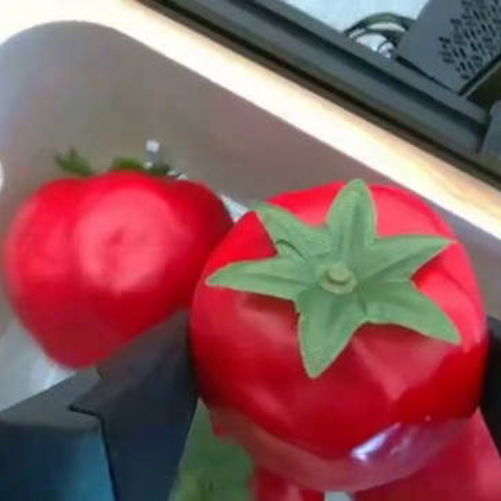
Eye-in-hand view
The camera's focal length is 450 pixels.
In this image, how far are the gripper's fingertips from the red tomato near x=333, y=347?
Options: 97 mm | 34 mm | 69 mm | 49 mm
34 mm

